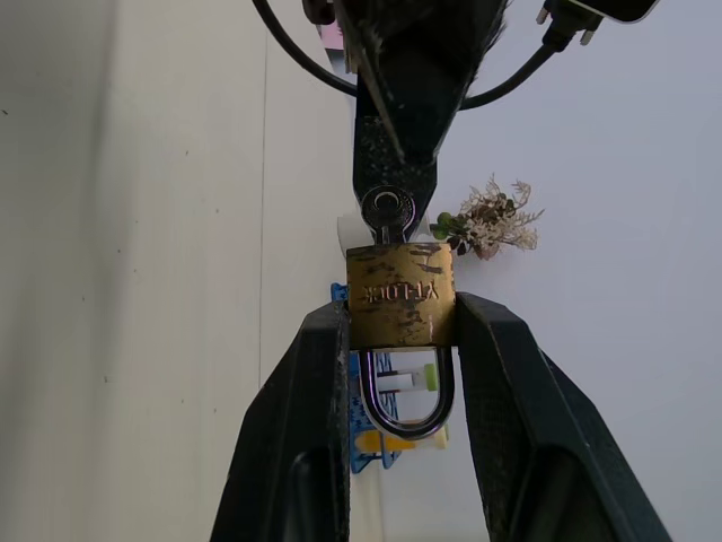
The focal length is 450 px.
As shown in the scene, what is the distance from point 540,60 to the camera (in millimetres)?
169

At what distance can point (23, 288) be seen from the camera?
0.542 ft

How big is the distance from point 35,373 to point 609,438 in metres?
0.188

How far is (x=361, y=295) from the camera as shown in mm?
101

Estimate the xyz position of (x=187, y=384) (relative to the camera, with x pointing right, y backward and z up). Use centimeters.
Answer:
(-9.7, -25.2, -6.4)

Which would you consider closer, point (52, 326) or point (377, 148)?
point (377, 148)

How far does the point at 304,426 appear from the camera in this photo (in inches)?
2.51

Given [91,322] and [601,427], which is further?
[91,322]

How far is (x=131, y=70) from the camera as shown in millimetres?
247

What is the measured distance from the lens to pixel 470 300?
94 mm

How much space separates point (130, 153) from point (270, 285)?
0.604 ft

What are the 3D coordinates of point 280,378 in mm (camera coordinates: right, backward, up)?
(-12, -71, -17)

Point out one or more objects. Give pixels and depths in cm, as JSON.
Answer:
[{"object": "padlock", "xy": [399, 296], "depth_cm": 9.9}]

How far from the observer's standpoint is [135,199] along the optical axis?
23.3cm

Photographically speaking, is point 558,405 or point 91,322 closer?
point 558,405

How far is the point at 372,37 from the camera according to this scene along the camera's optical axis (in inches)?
3.62

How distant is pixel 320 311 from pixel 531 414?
4.8cm
